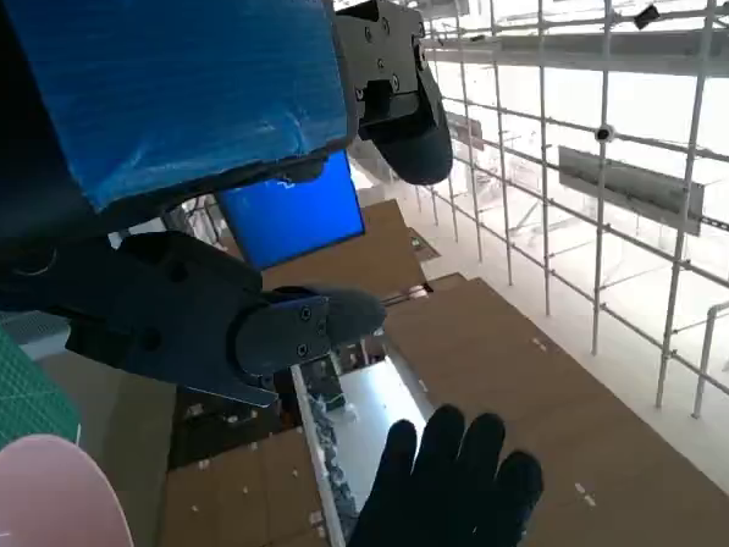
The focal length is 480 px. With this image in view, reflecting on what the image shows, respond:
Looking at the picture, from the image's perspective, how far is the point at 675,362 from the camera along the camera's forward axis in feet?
9.470

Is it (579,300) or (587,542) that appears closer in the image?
(587,542)

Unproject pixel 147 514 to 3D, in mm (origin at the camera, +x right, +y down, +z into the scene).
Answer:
(-1004, 1115, 2168)

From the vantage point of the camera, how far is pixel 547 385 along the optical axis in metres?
2.765

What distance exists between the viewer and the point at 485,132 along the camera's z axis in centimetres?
433.5

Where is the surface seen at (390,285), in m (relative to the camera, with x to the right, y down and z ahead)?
(0.190, 0.087, 3.582)

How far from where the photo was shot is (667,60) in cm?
241.9

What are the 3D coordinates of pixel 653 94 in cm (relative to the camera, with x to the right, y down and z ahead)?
(161.0, -99.5, 267.0)

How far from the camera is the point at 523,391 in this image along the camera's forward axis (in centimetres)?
275.0

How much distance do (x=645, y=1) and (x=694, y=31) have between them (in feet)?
1.171

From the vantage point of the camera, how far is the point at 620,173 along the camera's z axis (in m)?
3.024

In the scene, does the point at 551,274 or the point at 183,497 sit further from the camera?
the point at 551,274

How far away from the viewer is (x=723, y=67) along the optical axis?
2163 millimetres

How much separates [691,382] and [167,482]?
2.963 m

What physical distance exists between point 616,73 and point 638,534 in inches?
97.39

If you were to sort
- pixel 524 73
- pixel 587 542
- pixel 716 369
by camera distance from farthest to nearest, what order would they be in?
pixel 524 73 > pixel 716 369 > pixel 587 542

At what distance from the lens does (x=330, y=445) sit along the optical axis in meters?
2.758

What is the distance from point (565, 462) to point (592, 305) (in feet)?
4.878

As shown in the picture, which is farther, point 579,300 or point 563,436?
point 579,300

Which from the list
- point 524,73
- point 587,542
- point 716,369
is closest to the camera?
point 587,542

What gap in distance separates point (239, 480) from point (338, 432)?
2.366 feet

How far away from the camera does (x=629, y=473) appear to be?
87.56 inches

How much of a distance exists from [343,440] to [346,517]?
0.570m
